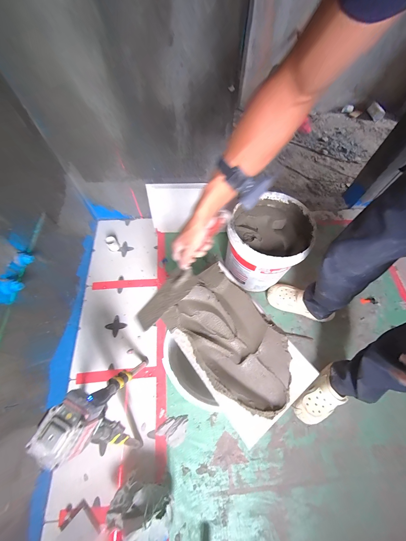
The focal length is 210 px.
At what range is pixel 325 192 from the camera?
133.4 centimetres

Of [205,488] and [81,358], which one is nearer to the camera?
[205,488]

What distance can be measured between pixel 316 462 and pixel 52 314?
42.43 inches

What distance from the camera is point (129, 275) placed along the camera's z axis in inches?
40.97

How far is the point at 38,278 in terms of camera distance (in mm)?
722

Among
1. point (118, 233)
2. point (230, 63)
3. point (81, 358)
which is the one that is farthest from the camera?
point (118, 233)

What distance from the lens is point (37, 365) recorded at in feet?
2.25

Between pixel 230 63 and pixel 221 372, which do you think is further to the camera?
pixel 230 63

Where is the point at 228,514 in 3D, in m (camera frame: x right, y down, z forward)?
(0.083, 0.802, 0.699)

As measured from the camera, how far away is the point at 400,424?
0.79m

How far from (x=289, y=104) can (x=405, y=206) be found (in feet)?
0.99

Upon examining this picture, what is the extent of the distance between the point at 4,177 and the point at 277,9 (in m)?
1.61

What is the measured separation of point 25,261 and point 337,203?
1535 millimetres

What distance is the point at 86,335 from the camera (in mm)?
904

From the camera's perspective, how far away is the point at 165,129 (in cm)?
79.5

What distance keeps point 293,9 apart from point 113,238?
1580 mm

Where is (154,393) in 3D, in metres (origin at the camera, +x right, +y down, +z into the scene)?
(-0.192, 0.482, 0.833)

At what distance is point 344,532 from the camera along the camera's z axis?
694 millimetres

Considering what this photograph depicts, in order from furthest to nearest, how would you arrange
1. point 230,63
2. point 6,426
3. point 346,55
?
point 230,63
point 6,426
point 346,55

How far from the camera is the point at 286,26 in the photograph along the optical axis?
1206 mm

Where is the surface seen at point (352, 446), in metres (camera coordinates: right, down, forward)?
(0.543, 0.637, 0.772)

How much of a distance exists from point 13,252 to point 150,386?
2.156 ft

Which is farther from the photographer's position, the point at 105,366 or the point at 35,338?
the point at 105,366
